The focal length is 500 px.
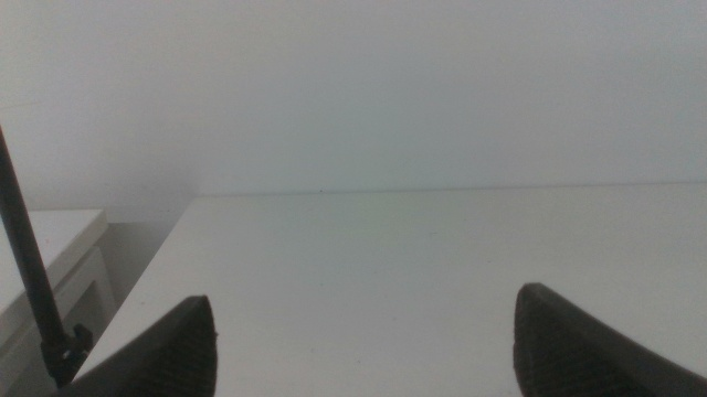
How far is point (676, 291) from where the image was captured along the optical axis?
440 mm

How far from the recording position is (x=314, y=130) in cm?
62.2

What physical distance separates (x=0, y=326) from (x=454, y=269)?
0.413 metres

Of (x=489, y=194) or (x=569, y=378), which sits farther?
(x=489, y=194)

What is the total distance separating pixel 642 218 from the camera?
0.563m

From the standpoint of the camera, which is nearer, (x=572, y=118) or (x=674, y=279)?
(x=674, y=279)

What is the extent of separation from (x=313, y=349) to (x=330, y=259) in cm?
13.3

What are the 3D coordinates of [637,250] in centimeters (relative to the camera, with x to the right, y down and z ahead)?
(28.5, 5.2, 50.3)

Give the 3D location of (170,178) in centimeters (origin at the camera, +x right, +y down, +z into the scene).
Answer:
(-23.7, -2.7, 65.4)

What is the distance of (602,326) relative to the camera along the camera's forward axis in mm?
95

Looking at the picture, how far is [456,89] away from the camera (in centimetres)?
59.8

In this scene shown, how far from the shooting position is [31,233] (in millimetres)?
438

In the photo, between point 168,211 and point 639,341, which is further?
point 168,211

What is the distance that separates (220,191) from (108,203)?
152mm

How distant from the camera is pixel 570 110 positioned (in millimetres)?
607

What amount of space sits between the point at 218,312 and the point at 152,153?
0.286m

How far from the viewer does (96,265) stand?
0.627 m
